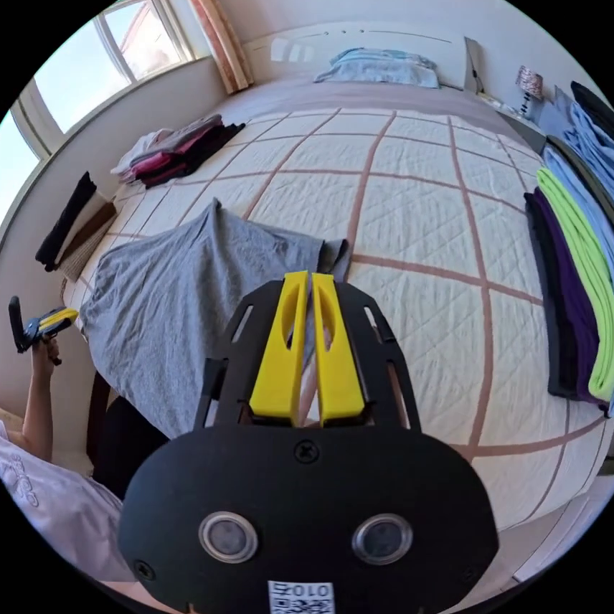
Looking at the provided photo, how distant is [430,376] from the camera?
168 mm

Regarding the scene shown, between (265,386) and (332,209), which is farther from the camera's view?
(332,209)

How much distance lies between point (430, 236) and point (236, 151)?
1.815 feet

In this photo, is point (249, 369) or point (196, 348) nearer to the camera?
point (249, 369)

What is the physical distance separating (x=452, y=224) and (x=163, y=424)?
1.610 feet

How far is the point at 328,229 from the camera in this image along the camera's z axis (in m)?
0.263

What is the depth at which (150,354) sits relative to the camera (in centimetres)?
23.2

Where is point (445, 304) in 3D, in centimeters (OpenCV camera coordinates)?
(15.5, -0.2, 19.1)

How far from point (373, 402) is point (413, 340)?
0.151m

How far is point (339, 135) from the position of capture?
1.243 feet

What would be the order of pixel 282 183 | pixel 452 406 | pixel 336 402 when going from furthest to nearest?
pixel 282 183, pixel 452 406, pixel 336 402

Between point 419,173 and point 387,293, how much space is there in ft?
0.853

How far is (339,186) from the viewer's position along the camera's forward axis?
0.973ft

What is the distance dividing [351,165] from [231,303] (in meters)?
0.326

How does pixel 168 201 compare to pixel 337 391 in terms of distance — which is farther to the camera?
pixel 168 201

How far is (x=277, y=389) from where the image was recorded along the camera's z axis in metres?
0.066

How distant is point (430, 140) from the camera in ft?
1.053

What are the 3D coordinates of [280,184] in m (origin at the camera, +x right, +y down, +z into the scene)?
(-0.051, -0.226, 0.330)

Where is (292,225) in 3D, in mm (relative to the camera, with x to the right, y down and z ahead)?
(-22, -120, 280)

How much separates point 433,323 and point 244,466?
0.691ft

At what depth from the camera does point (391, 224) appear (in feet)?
0.806

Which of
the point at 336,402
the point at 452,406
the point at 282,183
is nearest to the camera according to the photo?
the point at 336,402

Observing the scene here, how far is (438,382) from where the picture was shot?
164 mm
